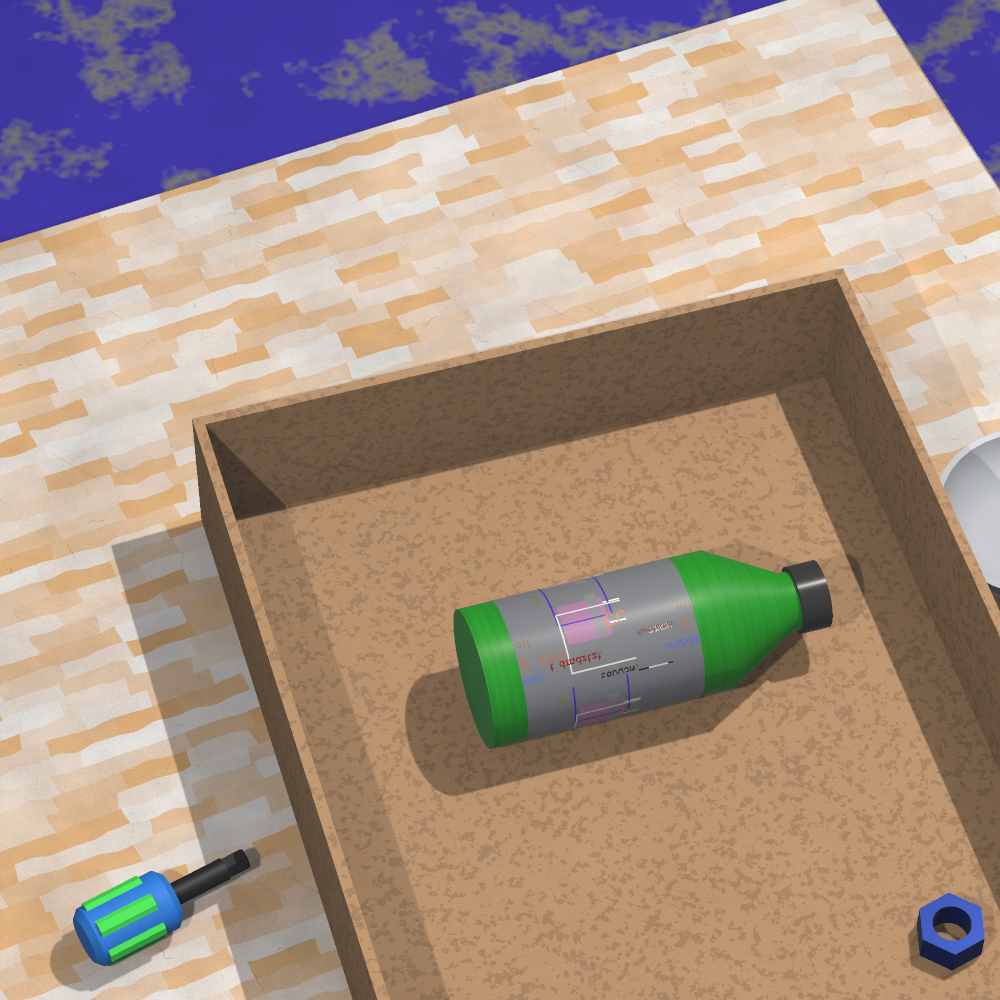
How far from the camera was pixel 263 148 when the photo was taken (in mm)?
2700

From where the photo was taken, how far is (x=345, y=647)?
170.4 cm

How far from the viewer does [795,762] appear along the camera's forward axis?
167.0 cm

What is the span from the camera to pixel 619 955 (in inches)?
63.53

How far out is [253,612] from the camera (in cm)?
162.9

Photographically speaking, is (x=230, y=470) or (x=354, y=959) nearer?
(x=354, y=959)

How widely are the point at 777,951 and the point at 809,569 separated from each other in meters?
0.170

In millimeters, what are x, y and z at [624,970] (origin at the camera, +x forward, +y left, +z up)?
(1610, -52, -195)

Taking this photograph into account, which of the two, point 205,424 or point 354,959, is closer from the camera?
point 354,959

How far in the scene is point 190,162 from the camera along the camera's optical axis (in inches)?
105.98

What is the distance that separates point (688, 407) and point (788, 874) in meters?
0.249

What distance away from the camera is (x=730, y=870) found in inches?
64.50

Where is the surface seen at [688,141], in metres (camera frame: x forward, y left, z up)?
(1.884, -0.091, 0.174)

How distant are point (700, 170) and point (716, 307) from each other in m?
0.163

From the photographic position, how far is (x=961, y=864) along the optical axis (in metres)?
1.641

